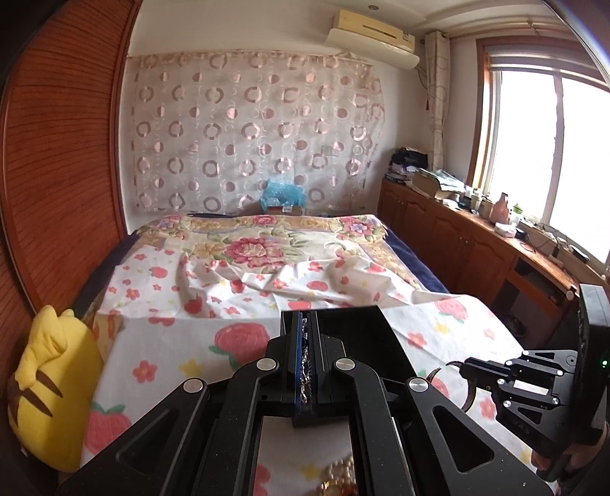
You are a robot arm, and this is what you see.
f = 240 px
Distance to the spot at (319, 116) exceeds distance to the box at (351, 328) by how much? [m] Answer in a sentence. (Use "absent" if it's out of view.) Seen from the camera, the spot at (319, 116) lies further off than the box at (351, 328) by about 1.44 metres.
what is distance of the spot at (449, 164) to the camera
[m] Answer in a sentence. Measured from the camera, the spot at (449, 164) is 1.72 metres away.
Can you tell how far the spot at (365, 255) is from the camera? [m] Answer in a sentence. The spot at (365, 255) appears at a camera distance of 1.15 metres.
